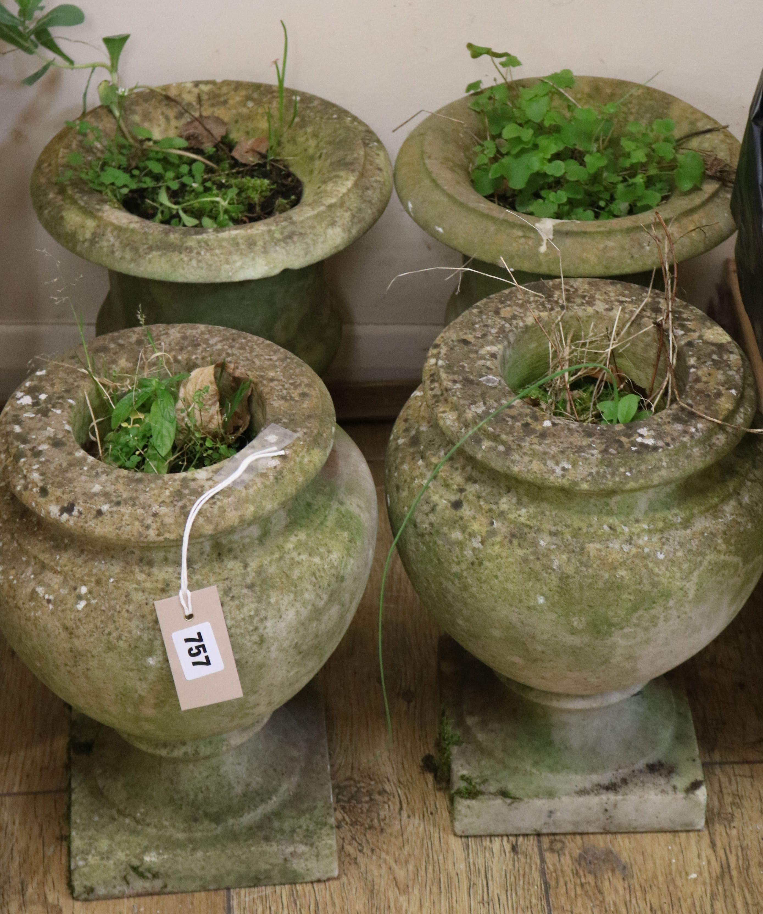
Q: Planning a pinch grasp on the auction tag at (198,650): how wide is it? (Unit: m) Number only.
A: 0.043
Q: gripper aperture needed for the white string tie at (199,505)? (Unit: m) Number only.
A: 0.005
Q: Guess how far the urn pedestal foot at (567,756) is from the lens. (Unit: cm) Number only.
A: 125.0
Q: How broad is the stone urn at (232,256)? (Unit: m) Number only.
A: 0.288
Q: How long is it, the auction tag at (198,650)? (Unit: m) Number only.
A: 0.077
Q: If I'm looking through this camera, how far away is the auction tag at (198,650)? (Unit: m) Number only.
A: 1.072
